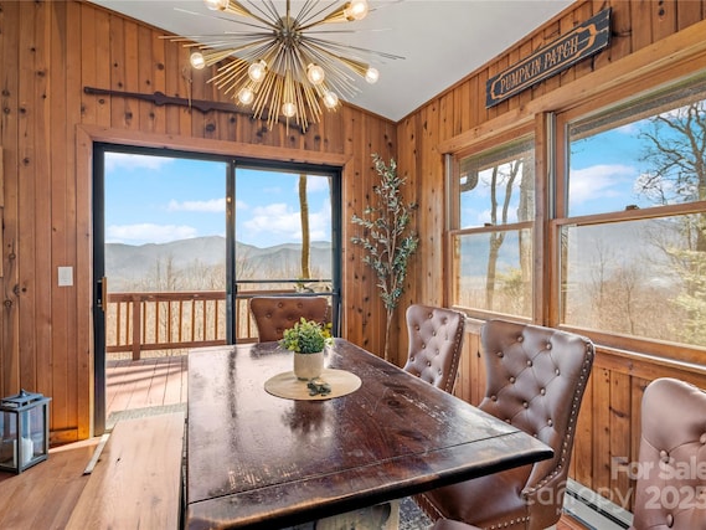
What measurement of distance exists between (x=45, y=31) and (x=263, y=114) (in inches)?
65.4

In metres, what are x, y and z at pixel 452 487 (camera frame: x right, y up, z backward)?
(0.37, -0.82, -1.37)

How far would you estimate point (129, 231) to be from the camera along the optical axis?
3.61 m

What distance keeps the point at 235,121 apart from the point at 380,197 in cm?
157

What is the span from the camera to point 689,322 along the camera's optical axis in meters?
1.77

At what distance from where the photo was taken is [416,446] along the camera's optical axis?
1.08m

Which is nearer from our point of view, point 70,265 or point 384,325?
point 70,265

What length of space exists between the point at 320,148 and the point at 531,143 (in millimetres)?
1866

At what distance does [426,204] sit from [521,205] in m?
1.03

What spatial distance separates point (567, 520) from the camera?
195 cm

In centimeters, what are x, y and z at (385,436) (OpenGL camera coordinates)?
(10, -53, -114)

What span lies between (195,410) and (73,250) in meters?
2.21

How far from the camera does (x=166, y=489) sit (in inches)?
62.5

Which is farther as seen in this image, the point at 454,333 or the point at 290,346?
the point at 454,333

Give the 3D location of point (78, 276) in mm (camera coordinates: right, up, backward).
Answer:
(-2116, -85, -2762)

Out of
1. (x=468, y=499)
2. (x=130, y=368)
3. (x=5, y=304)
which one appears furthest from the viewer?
(x=130, y=368)

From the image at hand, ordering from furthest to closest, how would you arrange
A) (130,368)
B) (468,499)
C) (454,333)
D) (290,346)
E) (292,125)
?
(130,368) → (292,125) → (454,333) → (290,346) → (468,499)

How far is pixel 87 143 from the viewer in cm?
278

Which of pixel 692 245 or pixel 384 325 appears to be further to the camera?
pixel 384 325

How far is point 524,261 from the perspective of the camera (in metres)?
2.64

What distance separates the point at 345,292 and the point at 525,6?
2.59 m

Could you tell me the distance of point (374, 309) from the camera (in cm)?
384

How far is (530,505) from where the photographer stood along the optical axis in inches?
51.4
